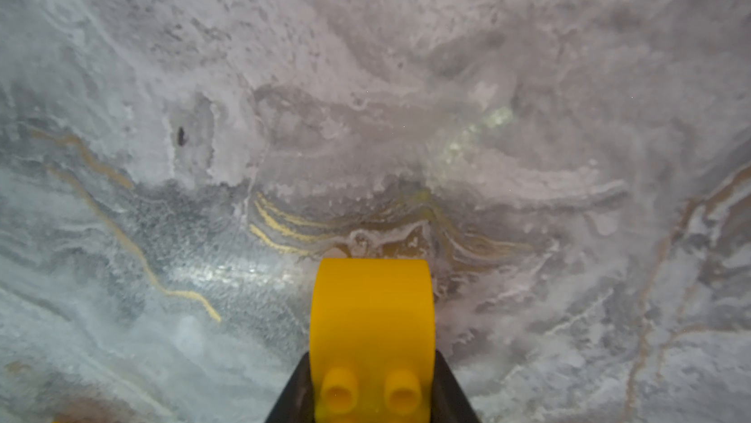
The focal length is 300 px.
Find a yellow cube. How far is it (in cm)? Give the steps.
Location: (374, 317)
Edge pixels: (309, 358), (433, 361)
Apparent size = √((433 − 309)² + (361 − 358)²) = 124 px
True size ≈ 3.1 cm
Distance = focal length × true size ÷ apparent size = 300 × 3.1 ÷ 124 = 7.5 cm
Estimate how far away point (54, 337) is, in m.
0.10
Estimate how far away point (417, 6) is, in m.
0.07
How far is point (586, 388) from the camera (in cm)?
10.2
